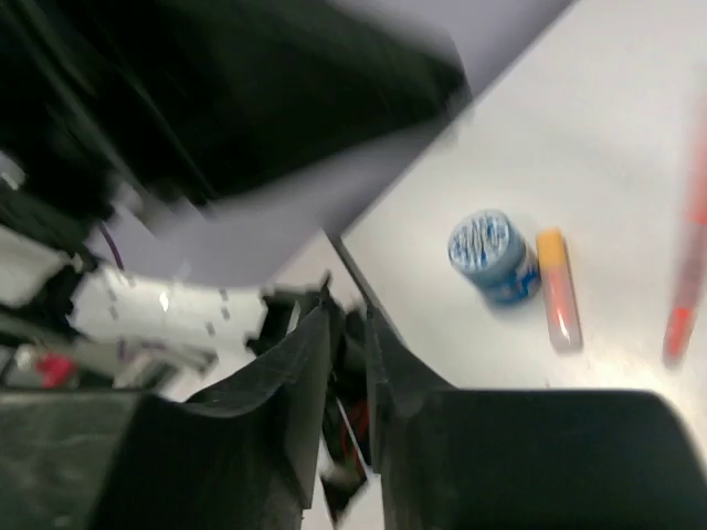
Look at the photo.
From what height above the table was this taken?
Approx. 35.5 cm
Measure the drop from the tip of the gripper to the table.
Approx. 26.2 cm
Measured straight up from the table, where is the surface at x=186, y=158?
Approx. 32.9 cm
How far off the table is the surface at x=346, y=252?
Approx. 0.0 cm
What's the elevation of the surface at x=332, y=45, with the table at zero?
Approx. 32.9 cm
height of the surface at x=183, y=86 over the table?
Approx. 34.2 cm
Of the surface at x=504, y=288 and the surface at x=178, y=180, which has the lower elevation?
The surface at x=504, y=288
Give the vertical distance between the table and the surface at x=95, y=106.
Approx. 35.5 cm
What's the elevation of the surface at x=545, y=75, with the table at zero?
Approx. 0.0 cm
